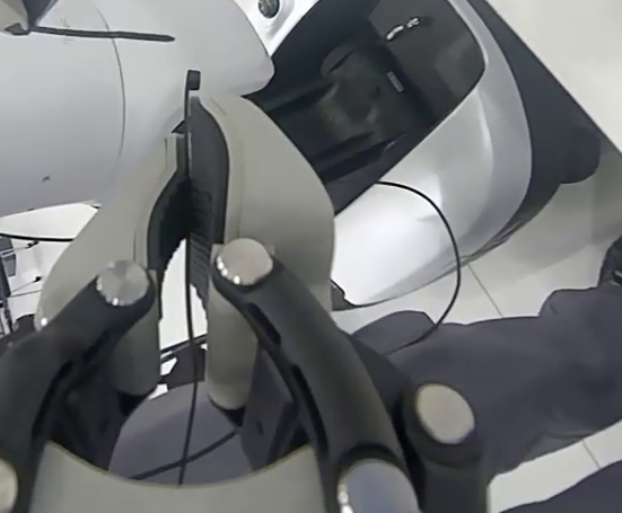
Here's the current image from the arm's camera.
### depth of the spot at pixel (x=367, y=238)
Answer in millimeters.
931 mm

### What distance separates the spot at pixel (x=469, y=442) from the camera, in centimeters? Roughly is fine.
8 cm

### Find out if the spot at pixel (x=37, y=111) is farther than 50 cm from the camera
no

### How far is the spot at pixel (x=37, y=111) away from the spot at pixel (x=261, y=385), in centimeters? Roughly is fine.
37 cm

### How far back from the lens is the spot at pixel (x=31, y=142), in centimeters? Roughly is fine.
37 cm

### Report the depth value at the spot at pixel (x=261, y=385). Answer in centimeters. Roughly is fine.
9 cm

